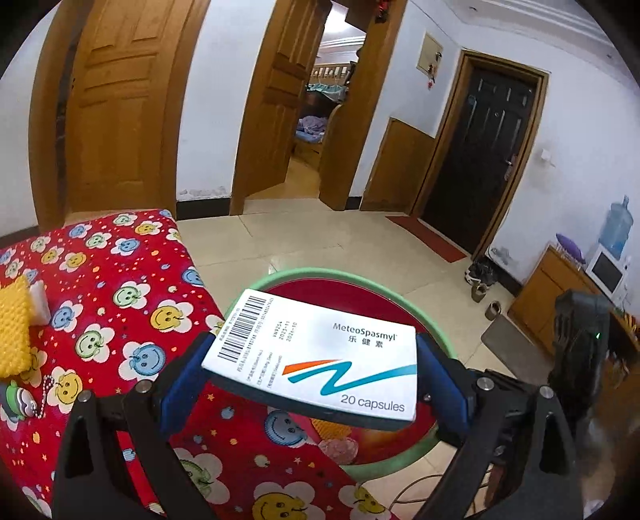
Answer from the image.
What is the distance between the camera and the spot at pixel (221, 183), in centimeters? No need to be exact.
about 136 cm
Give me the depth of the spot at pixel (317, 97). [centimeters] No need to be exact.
about 330 cm
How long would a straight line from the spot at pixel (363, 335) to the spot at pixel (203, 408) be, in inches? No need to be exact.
about 4 in
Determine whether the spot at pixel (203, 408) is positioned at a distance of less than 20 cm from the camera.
yep
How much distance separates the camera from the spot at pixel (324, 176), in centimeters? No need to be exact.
about 211 cm
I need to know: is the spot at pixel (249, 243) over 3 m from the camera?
nope
